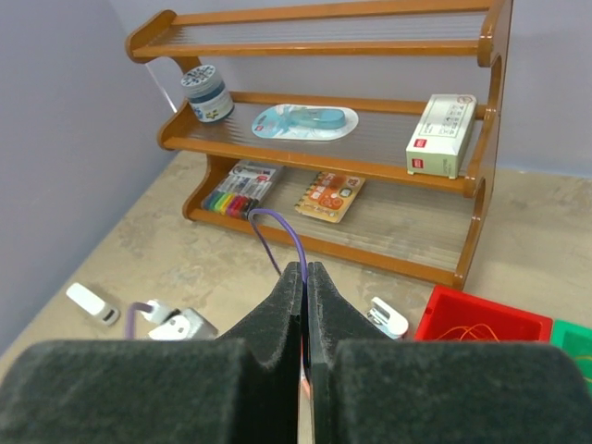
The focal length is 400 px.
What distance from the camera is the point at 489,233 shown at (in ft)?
1.834

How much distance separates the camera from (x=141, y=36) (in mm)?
589

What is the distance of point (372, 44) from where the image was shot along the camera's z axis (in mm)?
405

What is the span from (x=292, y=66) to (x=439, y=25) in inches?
10.83

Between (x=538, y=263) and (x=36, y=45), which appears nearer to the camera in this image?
(x=538, y=263)

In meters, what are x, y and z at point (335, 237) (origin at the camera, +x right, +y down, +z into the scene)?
(0.061, 0.024, 0.622)

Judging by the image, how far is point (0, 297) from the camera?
712 mm

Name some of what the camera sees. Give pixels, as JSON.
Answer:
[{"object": "thin purple cable", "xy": [302, 254]}]

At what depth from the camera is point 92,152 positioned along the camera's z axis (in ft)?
2.640

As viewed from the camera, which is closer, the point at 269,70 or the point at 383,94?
the point at 383,94

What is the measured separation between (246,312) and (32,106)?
0.514 m

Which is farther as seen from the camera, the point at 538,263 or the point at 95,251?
the point at 95,251

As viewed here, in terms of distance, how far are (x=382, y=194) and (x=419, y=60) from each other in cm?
21.9

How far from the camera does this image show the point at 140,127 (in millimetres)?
886

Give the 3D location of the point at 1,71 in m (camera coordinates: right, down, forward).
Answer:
(-0.469, -0.239, 0.653)

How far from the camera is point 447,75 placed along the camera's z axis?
0.511 metres

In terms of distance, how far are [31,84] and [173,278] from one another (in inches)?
16.07

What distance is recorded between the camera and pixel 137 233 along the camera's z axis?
786 mm
